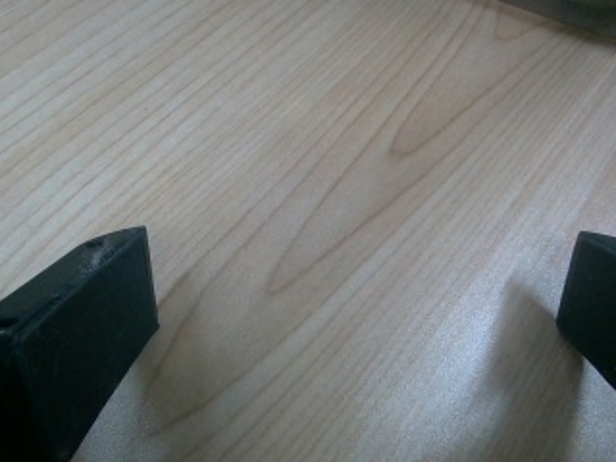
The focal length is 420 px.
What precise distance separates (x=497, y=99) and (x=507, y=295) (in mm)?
61

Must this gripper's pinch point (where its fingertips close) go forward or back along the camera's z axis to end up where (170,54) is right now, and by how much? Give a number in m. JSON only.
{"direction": "forward", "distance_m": 0.019}

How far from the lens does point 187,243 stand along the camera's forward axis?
105 millimetres

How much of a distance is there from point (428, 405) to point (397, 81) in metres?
0.091

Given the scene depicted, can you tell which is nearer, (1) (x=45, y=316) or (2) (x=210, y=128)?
(1) (x=45, y=316)

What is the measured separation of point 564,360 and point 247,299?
0.074m

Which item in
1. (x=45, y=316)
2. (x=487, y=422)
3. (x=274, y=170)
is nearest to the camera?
(x=45, y=316)

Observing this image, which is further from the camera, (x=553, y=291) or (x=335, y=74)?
(x=335, y=74)

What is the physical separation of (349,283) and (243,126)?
55 mm

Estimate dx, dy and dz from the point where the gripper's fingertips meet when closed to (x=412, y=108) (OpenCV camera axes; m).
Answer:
(0.019, -0.043, 0.009)

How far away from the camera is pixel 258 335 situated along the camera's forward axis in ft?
0.313

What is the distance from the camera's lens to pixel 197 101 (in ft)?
0.408

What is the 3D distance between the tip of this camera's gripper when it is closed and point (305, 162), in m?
0.029

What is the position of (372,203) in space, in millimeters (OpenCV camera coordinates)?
(17, -7, 109)

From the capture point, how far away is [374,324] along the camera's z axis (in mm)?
96

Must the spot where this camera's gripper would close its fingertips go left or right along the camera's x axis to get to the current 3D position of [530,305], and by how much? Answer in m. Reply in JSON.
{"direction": "right", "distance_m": 0.040}

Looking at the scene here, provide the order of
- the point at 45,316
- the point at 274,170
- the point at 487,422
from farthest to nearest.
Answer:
1. the point at 274,170
2. the point at 487,422
3. the point at 45,316

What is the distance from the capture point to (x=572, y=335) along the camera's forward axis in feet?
0.296

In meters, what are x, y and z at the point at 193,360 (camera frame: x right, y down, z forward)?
(-0.025, 0.029, 0.093)

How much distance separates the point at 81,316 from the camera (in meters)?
0.064

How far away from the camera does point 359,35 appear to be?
0.443 ft

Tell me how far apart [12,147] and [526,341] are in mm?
144

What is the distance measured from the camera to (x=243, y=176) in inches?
4.45

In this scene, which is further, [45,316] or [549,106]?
[549,106]

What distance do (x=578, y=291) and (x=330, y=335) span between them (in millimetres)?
52

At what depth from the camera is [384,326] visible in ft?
0.315

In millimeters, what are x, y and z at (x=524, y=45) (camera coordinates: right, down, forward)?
(70, -60, 133)
